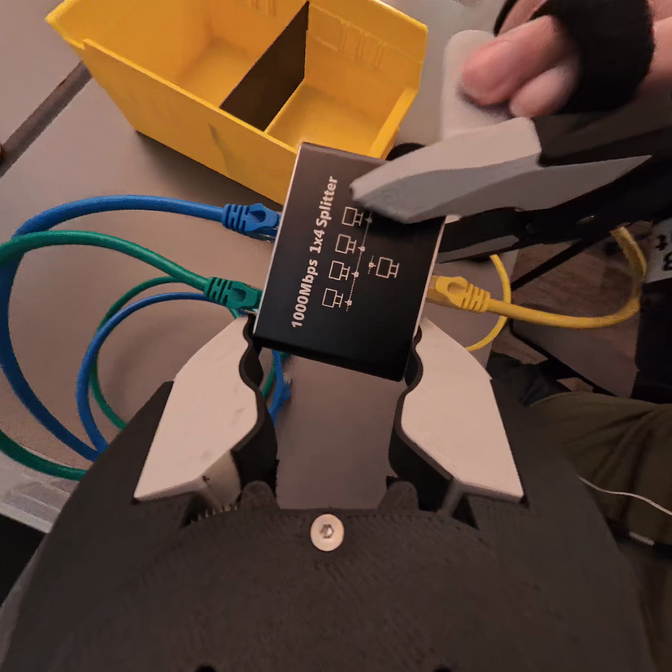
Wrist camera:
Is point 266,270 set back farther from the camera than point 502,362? Nope
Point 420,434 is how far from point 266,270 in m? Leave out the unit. 0.288
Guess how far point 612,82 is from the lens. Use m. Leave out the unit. 0.079
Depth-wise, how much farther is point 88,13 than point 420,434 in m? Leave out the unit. 0.184
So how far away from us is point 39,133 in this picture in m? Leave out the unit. 0.322
